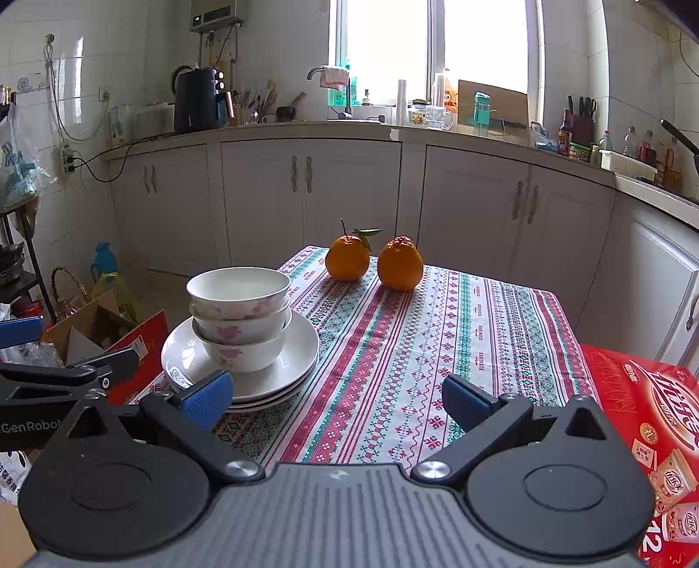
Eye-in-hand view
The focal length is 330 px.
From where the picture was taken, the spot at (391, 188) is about 110cm away.
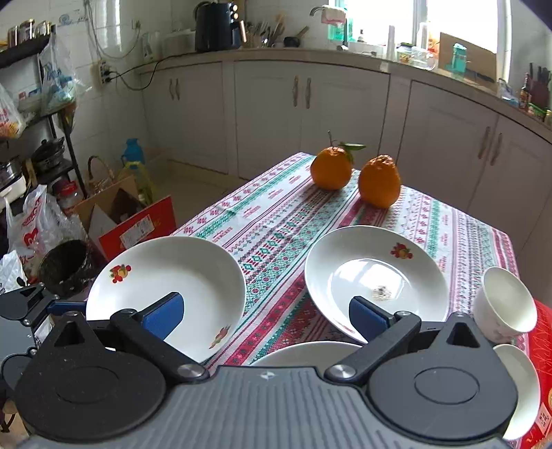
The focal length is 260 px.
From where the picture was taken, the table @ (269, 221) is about 39cm away.
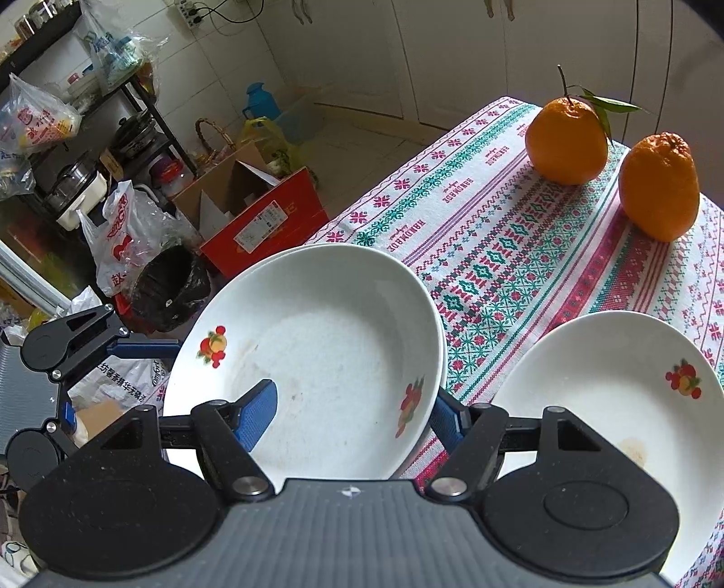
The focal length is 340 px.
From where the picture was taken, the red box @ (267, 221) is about 74cm away.
